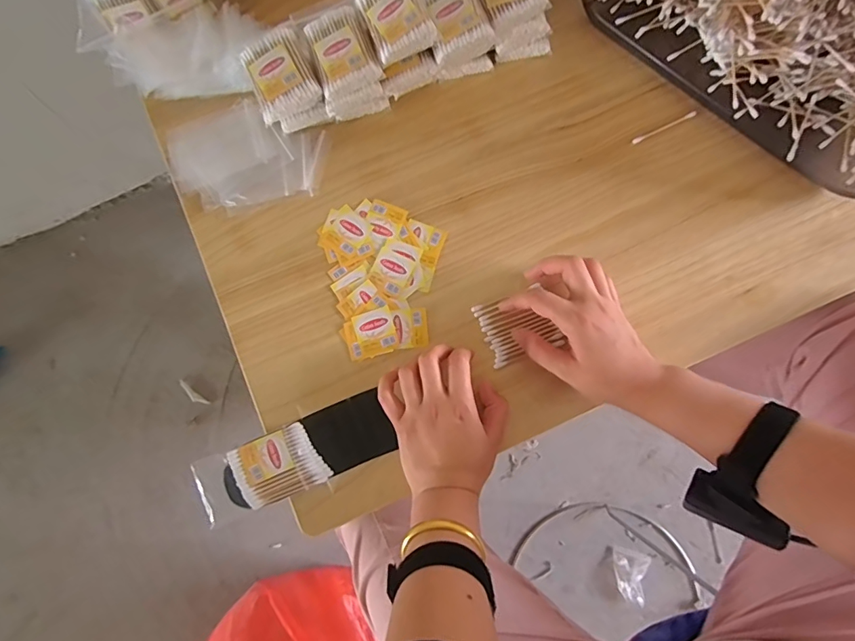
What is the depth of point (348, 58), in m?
0.44
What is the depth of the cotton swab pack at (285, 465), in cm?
44.0
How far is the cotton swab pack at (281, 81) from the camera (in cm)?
45.5
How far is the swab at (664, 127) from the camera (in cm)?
48.7
